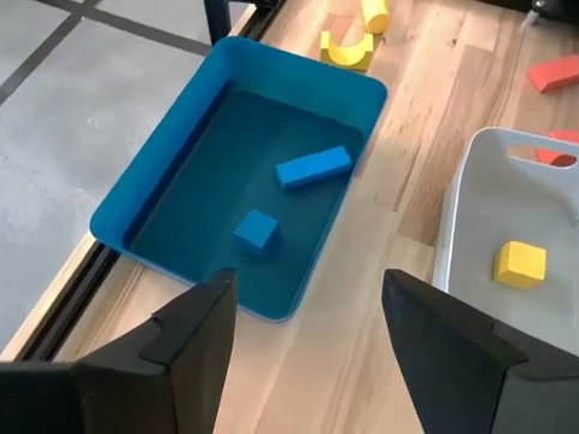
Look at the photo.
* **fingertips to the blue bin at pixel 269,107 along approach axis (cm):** 36.9
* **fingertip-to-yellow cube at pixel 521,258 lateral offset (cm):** right: 19.7
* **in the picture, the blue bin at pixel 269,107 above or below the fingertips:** above
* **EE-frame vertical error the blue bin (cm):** up: 2.4
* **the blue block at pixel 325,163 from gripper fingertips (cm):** 30.0
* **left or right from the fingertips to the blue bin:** left
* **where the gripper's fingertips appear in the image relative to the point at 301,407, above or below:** above
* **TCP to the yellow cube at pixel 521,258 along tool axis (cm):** 20.8
